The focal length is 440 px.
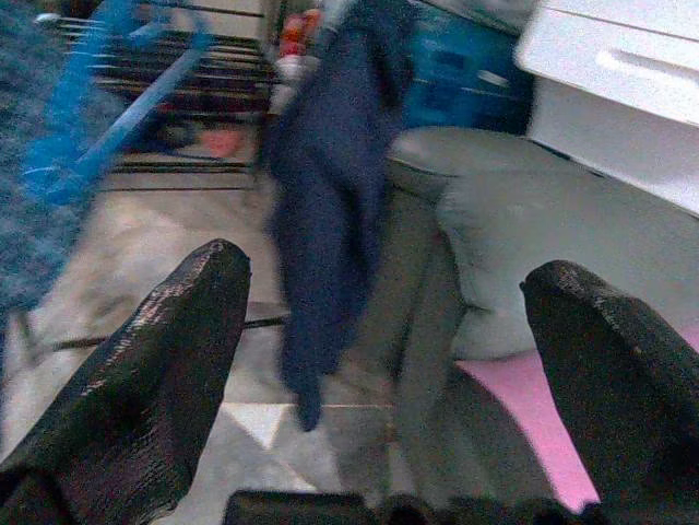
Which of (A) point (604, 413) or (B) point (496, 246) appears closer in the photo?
(A) point (604, 413)

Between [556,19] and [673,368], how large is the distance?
2.247 ft

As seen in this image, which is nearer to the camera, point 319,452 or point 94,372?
point 94,372

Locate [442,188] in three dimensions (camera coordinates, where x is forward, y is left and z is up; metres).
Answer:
(0.585, -0.123, 0.092)

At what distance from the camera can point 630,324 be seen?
0.235 ft

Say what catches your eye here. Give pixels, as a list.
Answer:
- hanging dark navy garment (327, 208)

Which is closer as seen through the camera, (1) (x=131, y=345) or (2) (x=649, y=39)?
(1) (x=131, y=345)

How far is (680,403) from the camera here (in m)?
0.061

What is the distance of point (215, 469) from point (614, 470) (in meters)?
0.806

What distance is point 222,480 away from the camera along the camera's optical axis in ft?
2.442

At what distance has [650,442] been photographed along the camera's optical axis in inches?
2.53

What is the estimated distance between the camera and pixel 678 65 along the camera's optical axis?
1.710 ft

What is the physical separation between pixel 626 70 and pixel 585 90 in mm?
48

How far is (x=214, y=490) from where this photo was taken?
28.74 inches

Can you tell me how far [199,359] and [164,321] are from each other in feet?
0.034

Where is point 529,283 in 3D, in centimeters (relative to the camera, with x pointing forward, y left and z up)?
(10.5, -4.2, -0.6)

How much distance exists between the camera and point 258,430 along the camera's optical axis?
82.5 cm

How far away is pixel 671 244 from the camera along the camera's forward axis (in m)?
0.533
